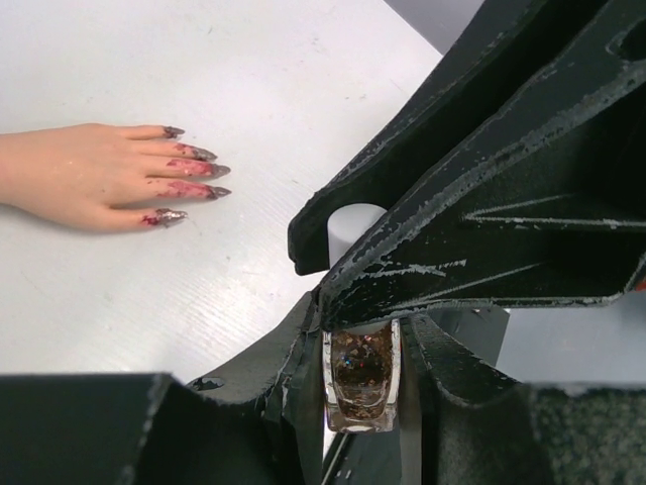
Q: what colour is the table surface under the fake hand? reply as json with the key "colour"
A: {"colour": "white"}
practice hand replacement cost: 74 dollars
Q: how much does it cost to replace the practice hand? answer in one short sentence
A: it costs 74 dollars to replace.
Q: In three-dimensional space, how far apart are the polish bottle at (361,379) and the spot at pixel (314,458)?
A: 2.5 cm
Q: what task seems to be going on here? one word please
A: manicure
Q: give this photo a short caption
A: robot gripper beside a mannequin hand
